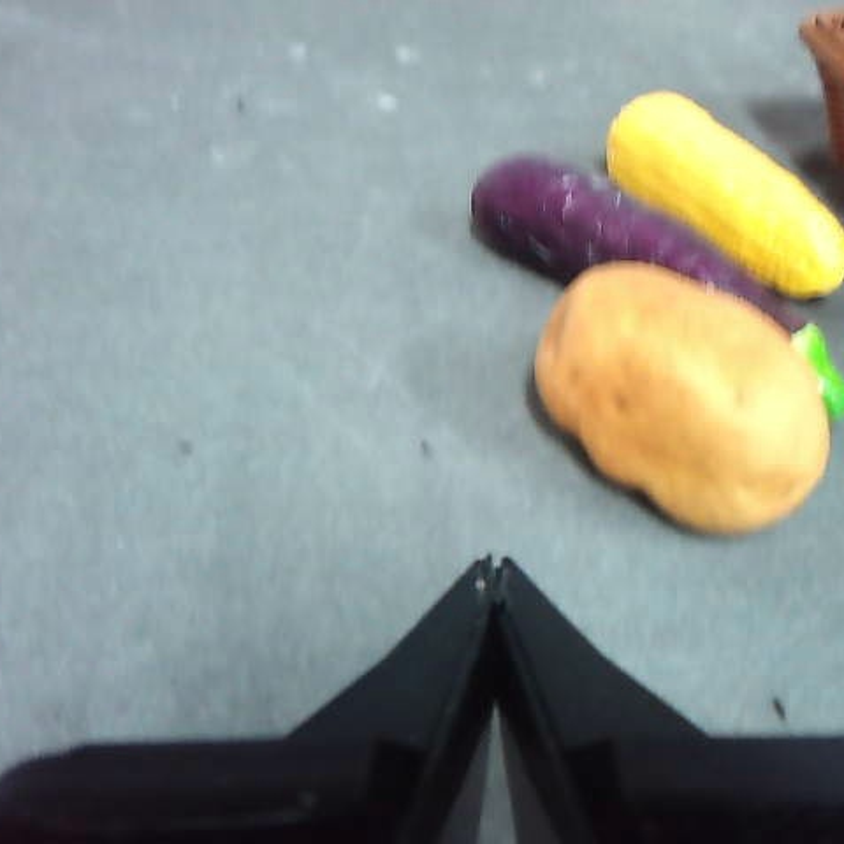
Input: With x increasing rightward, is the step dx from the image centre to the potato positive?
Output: yes
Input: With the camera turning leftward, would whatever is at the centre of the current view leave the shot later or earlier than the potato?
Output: later
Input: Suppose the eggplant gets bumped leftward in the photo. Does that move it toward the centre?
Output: yes
